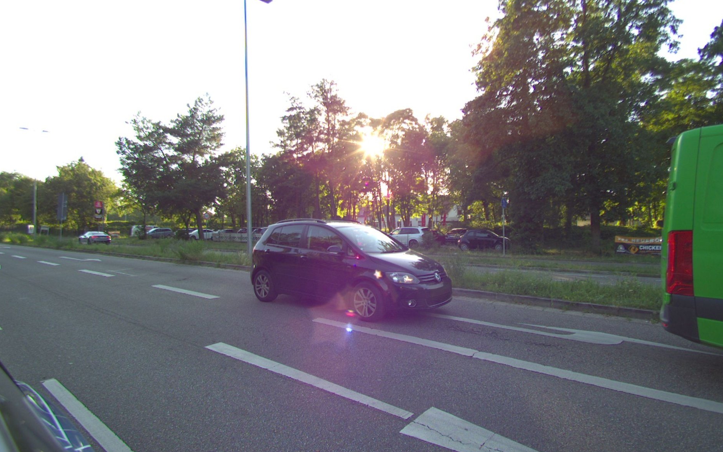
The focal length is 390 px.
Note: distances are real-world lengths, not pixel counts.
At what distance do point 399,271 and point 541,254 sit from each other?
823 inches

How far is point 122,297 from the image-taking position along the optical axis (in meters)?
8.28

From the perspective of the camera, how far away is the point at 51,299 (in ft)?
26.4

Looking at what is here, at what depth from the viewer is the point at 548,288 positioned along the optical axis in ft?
24.8

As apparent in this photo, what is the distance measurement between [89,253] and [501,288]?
23852 mm

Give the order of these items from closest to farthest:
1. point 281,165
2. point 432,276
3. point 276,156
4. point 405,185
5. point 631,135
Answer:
1. point 432,276
2. point 631,135
3. point 405,185
4. point 281,165
5. point 276,156

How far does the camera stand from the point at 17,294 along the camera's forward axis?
28.8 ft

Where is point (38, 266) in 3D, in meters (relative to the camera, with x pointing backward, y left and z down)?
(-15.46, 13.05, 1.60)

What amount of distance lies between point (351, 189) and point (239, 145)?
33196 mm

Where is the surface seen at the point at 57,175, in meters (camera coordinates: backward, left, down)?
(-68.43, 54.49, -8.82)

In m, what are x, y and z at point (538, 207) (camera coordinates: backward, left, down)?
(-23.57, -10.75, -1.11)

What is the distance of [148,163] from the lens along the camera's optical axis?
36882mm

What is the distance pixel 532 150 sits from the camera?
2051 centimetres

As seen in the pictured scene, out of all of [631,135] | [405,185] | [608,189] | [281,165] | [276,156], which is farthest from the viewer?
[276,156]

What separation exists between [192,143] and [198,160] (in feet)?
10.9

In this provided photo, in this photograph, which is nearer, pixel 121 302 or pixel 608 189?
pixel 121 302

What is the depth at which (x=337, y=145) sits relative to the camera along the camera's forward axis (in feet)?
152

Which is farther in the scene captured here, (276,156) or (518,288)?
(276,156)

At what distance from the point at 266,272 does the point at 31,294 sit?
19.4ft

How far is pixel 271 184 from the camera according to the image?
180 feet

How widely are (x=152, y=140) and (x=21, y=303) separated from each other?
34.1m

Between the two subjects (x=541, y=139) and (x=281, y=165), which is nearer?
(x=541, y=139)

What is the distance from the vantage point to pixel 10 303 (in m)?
7.74
